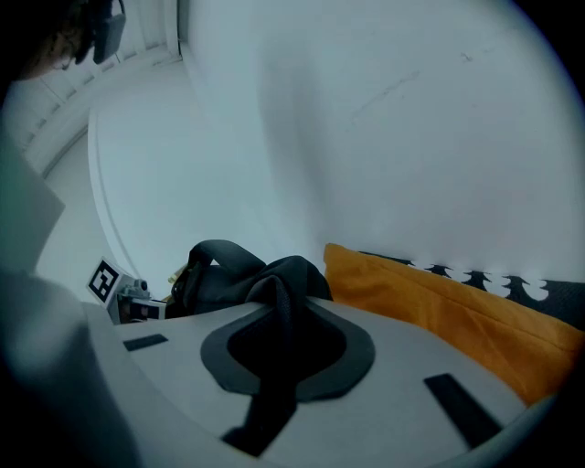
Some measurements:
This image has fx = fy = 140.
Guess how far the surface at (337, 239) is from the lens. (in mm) 383 mm
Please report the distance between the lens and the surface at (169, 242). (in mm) 652 mm
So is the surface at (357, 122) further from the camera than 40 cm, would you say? nope
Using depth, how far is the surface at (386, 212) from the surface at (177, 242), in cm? 96.8 cm
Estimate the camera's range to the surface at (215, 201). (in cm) 75.1 cm
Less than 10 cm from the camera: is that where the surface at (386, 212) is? nope
